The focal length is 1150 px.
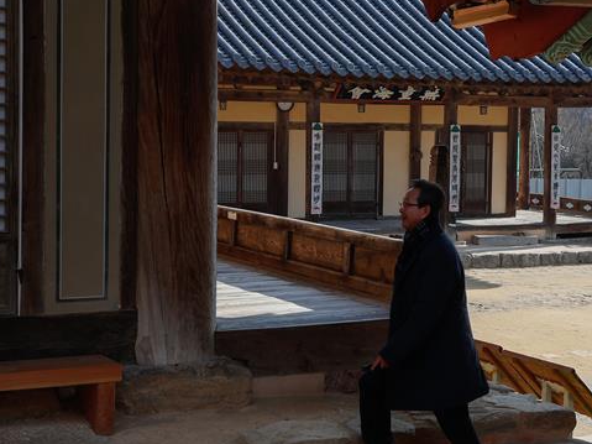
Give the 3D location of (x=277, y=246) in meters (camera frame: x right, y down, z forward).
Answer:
(-0.15, 0.21, 9.66)

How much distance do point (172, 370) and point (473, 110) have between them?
17249 millimetres

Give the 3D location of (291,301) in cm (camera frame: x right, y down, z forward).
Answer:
(-3, 55, 804)

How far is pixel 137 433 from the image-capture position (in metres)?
6.44

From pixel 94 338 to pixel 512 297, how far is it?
12692 mm

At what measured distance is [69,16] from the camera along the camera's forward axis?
659cm

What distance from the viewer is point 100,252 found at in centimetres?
678

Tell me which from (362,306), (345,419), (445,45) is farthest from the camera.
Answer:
(445,45)

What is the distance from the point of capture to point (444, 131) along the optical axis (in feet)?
72.2

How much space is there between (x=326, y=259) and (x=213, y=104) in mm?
2235

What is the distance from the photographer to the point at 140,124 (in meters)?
6.73

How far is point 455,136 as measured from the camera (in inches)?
862

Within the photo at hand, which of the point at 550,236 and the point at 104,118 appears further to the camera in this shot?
the point at 550,236

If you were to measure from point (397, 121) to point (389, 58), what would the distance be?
97.0 inches

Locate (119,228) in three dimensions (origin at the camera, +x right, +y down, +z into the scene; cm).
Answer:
(-102, 3, 680)

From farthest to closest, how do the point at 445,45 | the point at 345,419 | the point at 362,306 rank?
1. the point at 445,45
2. the point at 362,306
3. the point at 345,419

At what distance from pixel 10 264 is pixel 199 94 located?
4.73 feet

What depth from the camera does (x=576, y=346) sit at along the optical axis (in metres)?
14.9

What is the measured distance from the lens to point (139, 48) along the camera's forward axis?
6.71 meters

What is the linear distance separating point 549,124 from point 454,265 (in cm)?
1796

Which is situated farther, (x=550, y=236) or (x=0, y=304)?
(x=550, y=236)

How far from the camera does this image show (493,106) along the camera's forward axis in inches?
910

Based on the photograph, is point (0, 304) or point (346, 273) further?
point (346, 273)
